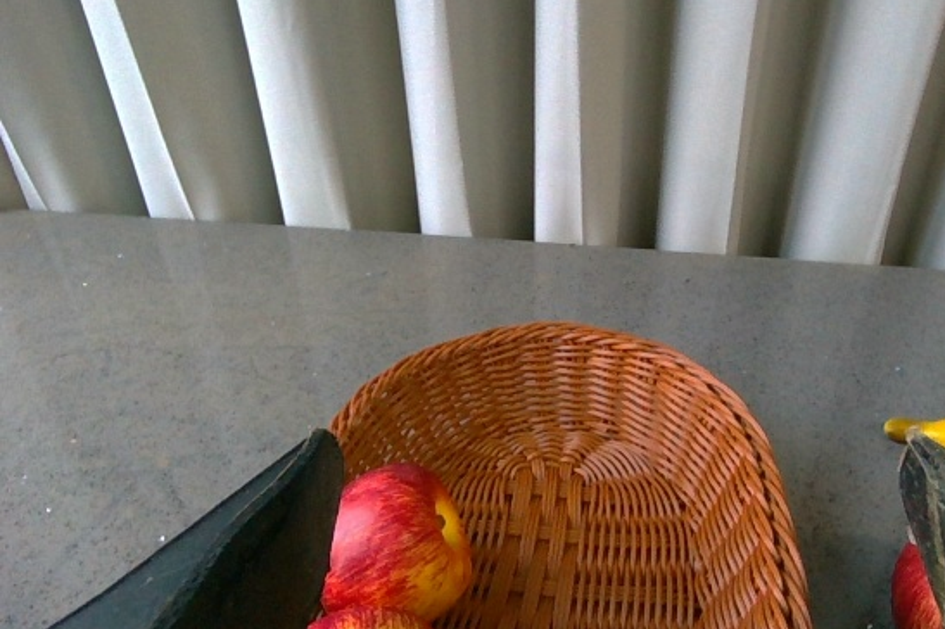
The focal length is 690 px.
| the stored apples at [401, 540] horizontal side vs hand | Left. |
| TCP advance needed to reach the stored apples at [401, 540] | 119 millimetres. |
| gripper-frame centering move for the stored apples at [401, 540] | Left: 70 millimetres; down: 151 millimetres. |
